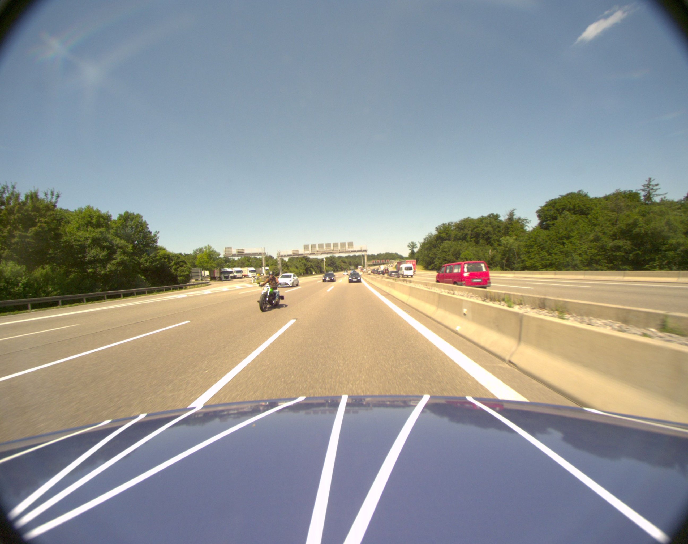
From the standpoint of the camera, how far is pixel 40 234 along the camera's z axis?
66.7 feet

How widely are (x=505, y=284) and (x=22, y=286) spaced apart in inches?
1309

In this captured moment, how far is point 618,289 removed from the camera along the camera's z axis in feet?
48.9

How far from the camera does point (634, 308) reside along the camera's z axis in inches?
344

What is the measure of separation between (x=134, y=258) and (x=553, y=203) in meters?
107

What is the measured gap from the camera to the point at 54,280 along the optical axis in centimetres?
2149

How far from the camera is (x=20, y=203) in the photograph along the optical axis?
19699mm

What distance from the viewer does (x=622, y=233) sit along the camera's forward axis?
51828 millimetres

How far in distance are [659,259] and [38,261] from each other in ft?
312

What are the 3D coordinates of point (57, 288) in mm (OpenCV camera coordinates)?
(-25660, 1232, 21567)

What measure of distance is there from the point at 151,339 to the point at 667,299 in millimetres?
19391

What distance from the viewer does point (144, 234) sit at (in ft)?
115

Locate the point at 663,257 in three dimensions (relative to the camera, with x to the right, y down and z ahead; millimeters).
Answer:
(65955, -3570, 50075)

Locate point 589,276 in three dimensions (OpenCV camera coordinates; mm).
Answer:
(24355, 225, 24088)

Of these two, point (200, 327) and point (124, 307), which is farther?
point (124, 307)

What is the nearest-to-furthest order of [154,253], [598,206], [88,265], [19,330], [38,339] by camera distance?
[38,339] < [19,330] < [88,265] < [154,253] < [598,206]

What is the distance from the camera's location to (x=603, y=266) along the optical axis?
53.3 metres

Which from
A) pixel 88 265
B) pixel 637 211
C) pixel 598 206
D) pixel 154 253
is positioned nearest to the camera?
pixel 88 265

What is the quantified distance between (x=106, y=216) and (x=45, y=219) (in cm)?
875

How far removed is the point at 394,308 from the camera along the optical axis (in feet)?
34.0

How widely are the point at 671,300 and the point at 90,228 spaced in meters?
46.1

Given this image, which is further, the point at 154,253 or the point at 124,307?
the point at 154,253
